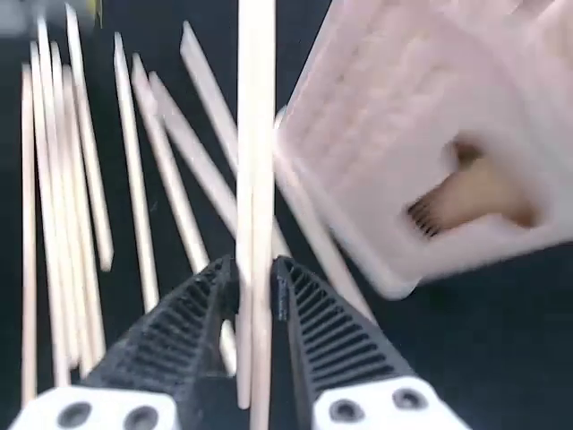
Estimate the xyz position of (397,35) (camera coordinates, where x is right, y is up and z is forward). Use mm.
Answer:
(44, 66, 155)

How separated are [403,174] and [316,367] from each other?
0.431 ft

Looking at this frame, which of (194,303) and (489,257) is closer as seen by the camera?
(194,303)

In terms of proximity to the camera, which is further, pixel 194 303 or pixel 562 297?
pixel 562 297

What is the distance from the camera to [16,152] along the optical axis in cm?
23.0

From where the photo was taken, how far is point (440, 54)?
0.147m

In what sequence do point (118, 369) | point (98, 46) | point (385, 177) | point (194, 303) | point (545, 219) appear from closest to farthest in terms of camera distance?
point (118, 369), point (194, 303), point (545, 219), point (385, 177), point (98, 46)

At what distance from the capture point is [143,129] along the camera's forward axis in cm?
25.3

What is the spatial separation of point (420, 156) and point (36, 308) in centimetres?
20.4

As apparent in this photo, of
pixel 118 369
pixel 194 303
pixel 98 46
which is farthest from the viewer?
pixel 98 46

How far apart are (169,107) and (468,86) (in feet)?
0.597

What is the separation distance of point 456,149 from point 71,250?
7.85 inches

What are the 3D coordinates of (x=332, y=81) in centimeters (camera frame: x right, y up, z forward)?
(2.5, 6.1, 19.6)

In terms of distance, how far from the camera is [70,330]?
0.210 m

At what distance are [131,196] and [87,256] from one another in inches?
1.61

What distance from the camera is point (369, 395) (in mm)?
77

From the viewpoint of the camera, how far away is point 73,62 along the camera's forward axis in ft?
0.834

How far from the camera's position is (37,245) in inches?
8.60

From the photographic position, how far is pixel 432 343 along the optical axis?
0.256 m

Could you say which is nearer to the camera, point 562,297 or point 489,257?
point 489,257

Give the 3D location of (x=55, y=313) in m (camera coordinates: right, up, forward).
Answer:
(-0.117, -0.054, 0.211)

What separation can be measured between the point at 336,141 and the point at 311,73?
0.039m

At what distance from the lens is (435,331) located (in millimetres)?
259
